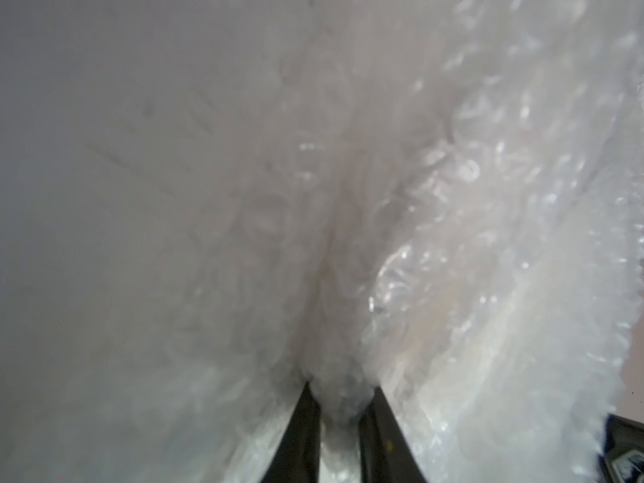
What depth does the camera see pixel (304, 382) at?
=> about 9.0 cm
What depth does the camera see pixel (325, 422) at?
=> about 8.5 cm
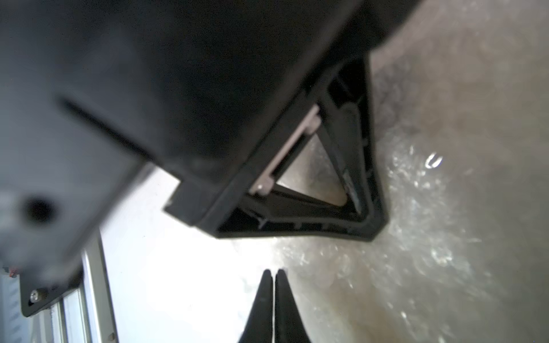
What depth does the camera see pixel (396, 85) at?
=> about 11.2 cm
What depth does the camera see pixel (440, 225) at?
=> about 9.6 cm
